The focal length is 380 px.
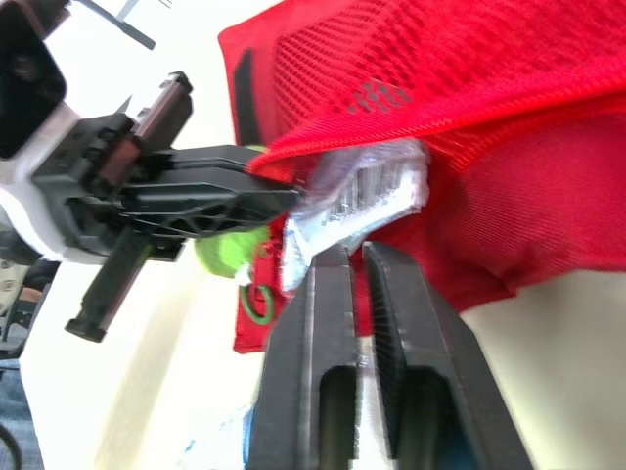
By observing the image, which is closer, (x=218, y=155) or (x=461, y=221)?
(x=461, y=221)

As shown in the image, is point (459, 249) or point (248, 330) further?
point (248, 330)

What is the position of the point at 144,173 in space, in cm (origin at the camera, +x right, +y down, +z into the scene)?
(-6.6, -2.4, 14.8)

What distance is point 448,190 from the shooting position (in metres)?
0.11

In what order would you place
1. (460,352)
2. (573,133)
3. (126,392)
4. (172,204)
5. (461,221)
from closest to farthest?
(460,352)
(573,133)
(461,221)
(172,204)
(126,392)

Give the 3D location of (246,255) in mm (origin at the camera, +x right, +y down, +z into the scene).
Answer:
(-28, 8, 157)

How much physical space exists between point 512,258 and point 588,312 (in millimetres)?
20

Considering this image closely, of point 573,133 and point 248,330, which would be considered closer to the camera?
point 573,133

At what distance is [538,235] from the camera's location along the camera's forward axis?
9.2 cm

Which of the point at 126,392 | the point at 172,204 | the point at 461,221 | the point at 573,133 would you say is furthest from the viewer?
the point at 126,392

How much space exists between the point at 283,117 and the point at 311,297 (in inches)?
4.06

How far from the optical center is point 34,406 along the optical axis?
0.38 meters

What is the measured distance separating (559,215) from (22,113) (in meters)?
0.17

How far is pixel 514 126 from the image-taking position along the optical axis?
0.292 ft

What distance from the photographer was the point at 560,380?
0.296ft

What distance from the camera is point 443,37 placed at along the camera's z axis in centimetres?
10.2

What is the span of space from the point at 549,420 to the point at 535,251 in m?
0.04

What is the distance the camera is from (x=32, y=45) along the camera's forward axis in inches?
5.17

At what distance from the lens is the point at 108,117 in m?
0.15

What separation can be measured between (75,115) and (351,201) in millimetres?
124

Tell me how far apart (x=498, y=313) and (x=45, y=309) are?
57.1cm

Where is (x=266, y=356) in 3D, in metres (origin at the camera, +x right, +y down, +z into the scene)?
(-0.008, 0.020, 0.061)

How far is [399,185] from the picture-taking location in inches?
4.15
